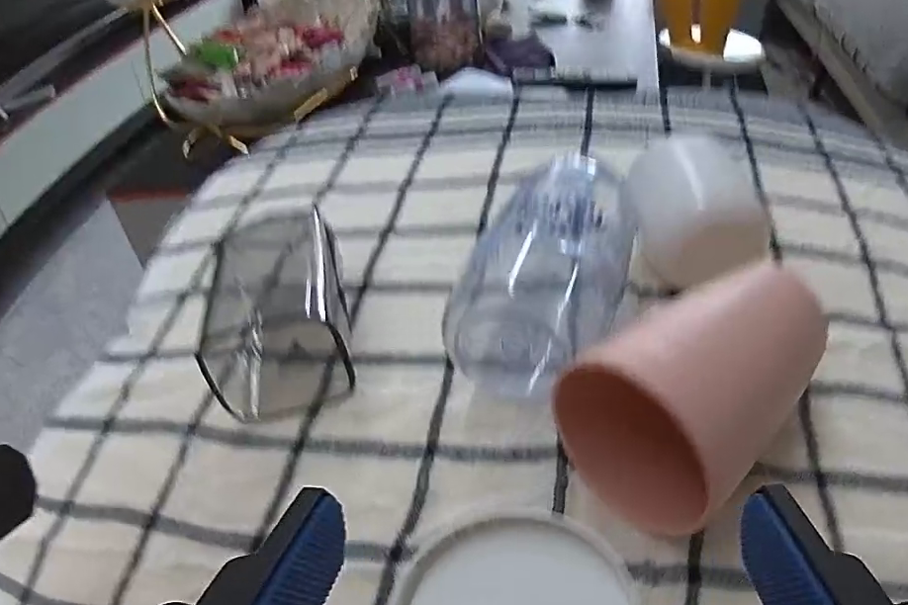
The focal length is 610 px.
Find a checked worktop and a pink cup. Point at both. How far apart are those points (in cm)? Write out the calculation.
Checked worktop: at (878, 445), depth ≈ 25.0 cm
Pink cup: at (685, 391), depth ≈ 19.0 cm
Offset in the image plane ≈ 11.6 cm
Depth offset = 25.0 - 19.0 = 6.0 cm
Total distance = √(offset in the image plane² + depth offset²) = √(11.6² + 6.0²) = 13.1 cm
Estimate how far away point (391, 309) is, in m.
0.327
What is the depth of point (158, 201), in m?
0.640
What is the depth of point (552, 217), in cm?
26.9
